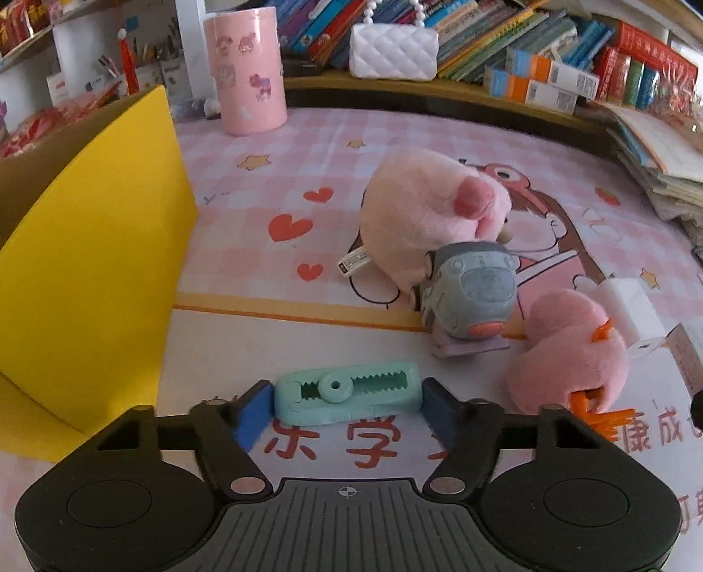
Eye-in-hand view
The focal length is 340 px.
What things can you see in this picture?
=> I can see a yellow box, a pink cylinder, a small white quilted bag, a row of books, some soft toys, a grey toy, a stack of papers and a pale green object held in a black gripper.
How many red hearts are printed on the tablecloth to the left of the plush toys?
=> There are three red hearts there.
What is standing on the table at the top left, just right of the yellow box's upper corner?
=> It is a pink cylindrical container with small cartoon pictures on it.
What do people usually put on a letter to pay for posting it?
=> A postage stamp
Is the camera closer to the grey-blue rounded toy at (x=471, y=294) than to the spot at pixel (x=413, y=274)? (yes/no)
=> Yes
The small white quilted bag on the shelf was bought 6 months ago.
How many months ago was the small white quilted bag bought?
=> It was bought 6 months ago.
Estimate how far from the lens the white quilted handbag at (x=393, y=51) is. Use centimetres.
=> 38.7cm
